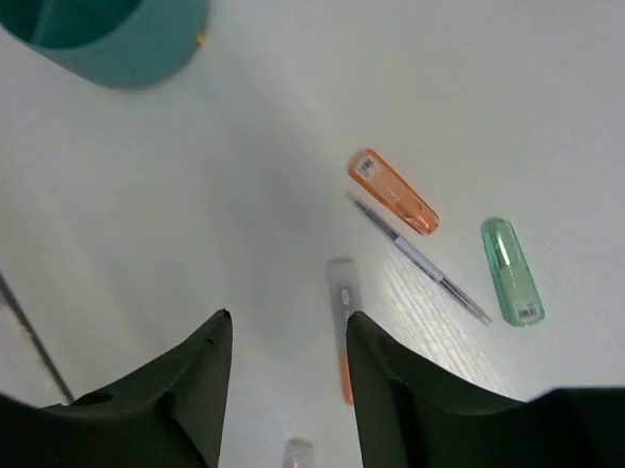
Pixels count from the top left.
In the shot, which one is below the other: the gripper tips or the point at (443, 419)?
The point at (443, 419).
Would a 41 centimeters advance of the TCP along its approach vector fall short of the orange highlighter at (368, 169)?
No.
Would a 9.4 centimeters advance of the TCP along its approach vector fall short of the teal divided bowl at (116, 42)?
Yes.
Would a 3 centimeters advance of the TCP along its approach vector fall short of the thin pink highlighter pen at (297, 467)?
No.
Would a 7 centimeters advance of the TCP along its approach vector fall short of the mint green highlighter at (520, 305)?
Yes.
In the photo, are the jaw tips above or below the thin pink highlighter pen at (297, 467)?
Above.
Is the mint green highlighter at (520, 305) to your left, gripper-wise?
No.
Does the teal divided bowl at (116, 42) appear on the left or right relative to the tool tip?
Left.
